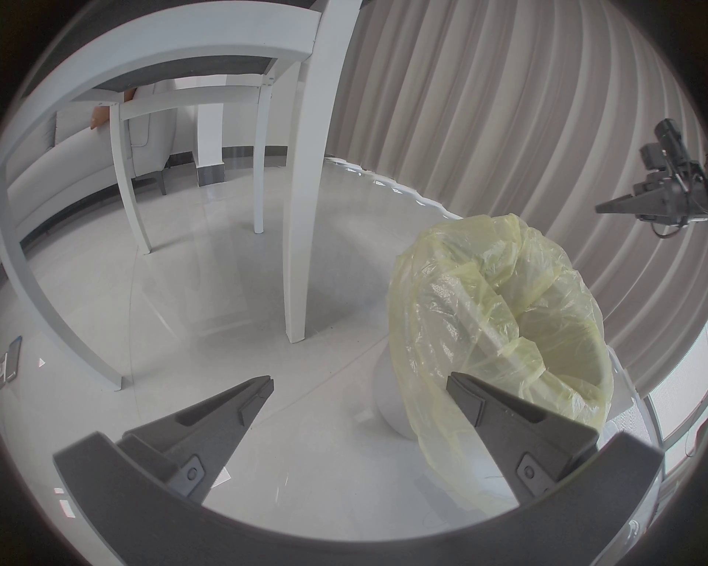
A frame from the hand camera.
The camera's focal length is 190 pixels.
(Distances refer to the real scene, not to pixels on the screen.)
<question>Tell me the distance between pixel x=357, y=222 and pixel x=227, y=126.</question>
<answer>146.6 centimeters</answer>
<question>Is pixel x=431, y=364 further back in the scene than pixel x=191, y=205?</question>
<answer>No</answer>
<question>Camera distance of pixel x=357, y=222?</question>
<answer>72.4 centimeters</answer>
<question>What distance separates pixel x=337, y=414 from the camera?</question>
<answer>24.2 centimeters</answer>
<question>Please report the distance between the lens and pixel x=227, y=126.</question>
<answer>104.8 centimeters</answer>
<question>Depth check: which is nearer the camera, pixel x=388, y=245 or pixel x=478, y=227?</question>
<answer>Pixel x=478, y=227</answer>
